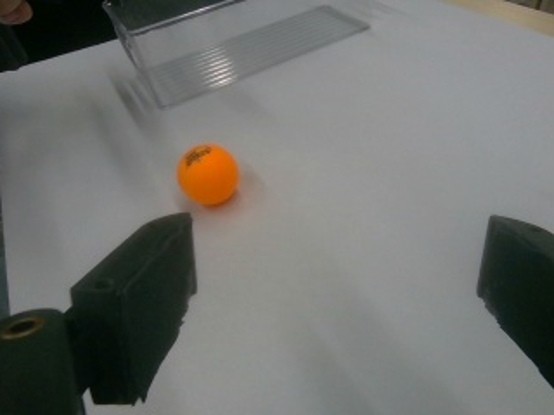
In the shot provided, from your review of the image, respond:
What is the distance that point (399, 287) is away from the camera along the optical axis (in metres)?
0.201

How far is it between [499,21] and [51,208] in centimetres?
46.9

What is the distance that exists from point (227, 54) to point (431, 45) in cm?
21.7

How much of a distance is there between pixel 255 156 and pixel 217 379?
166 millimetres

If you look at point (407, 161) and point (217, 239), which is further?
point (407, 161)

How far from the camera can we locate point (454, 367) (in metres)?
0.170

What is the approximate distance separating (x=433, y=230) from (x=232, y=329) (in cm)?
13.1

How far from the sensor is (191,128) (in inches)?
13.05

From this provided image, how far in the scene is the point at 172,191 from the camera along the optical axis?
0.281 m

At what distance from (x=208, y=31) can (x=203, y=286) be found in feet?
1.057

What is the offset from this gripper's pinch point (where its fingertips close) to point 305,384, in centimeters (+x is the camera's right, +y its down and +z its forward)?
(-0.3, 7.5, 6.5)

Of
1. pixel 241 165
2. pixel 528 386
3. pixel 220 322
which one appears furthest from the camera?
pixel 241 165

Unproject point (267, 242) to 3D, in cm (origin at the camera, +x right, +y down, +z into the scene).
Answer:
(-0.5, 2.2, 23.6)

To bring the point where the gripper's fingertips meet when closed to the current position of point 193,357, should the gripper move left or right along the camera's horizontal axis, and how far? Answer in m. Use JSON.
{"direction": "left", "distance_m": 0.059}

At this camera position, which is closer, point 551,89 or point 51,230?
point 51,230

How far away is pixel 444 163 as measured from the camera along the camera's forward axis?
0.853 ft

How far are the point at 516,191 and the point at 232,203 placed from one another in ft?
0.619

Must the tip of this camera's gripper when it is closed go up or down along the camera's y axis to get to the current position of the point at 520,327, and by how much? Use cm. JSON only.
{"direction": "down", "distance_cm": 1.8}

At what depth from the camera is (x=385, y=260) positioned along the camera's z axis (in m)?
0.214

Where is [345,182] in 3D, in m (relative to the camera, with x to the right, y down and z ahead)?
(0.048, -0.018, 0.261)

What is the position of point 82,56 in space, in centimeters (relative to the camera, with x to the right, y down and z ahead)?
(-23.3, -18.2, 46.6)

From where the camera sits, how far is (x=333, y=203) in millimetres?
250

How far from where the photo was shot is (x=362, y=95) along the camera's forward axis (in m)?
0.330

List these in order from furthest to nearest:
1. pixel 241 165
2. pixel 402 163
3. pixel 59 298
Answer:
pixel 241 165 > pixel 402 163 > pixel 59 298

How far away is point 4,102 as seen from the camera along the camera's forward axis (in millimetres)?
410

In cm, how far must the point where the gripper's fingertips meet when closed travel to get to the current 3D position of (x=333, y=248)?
11.7

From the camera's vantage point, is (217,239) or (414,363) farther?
(217,239)
